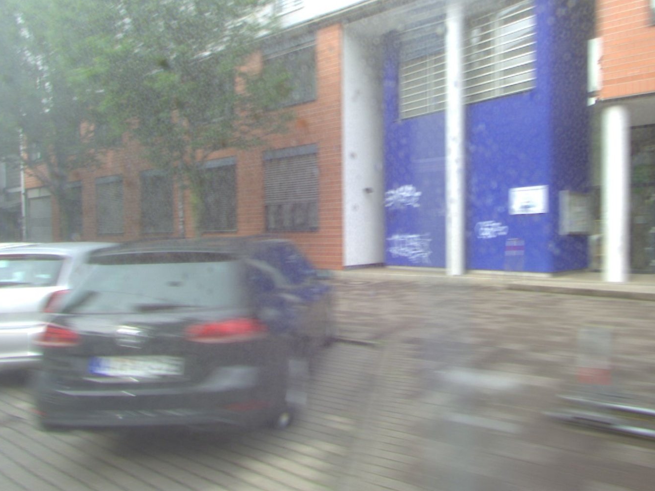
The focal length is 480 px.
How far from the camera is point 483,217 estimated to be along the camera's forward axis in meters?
11.9

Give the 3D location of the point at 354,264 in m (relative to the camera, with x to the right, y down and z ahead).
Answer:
(0.83, 0.54, 14.48)

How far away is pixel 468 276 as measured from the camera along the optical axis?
38.8 ft

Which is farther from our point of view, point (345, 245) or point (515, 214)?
point (345, 245)

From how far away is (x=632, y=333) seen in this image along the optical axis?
610 cm

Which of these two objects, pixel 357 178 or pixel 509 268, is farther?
pixel 357 178

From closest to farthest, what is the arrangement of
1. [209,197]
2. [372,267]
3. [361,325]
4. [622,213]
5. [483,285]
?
[361,325], [622,213], [483,285], [372,267], [209,197]

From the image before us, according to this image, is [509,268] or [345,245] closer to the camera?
[509,268]

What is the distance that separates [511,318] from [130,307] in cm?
597

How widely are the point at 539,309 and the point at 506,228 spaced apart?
388 centimetres

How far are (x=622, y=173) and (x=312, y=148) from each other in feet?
27.3

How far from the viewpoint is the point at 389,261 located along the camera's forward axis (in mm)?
14443

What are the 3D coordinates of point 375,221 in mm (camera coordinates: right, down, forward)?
(1552, -733, 15311)

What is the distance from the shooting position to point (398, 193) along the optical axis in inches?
556

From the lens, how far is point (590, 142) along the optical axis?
39.9 ft

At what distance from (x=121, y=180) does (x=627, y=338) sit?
2056 centimetres

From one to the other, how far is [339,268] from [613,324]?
833 cm

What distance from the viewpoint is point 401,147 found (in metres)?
14.0

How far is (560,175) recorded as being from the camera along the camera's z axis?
36.0 ft

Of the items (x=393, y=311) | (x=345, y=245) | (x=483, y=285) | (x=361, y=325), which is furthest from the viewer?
(x=345, y=245)

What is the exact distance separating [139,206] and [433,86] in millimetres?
20559

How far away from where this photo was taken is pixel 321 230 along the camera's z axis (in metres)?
14.4

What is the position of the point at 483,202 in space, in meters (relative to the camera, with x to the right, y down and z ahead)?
(3.96, -1.03, 11.97)
